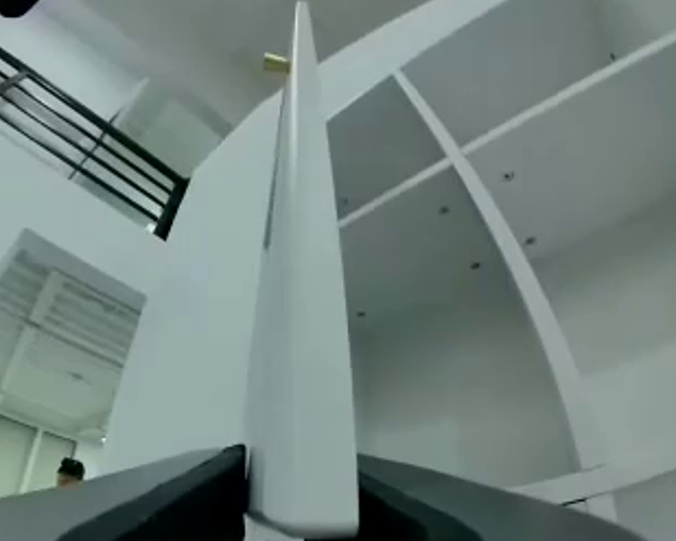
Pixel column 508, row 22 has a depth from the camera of 0.485 metres.
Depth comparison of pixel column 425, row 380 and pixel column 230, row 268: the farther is pixel column 230, row 268.
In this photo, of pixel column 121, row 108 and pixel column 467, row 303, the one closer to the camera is pixel column 467, row 303.
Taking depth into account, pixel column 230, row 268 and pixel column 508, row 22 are 1.001 metres apart.
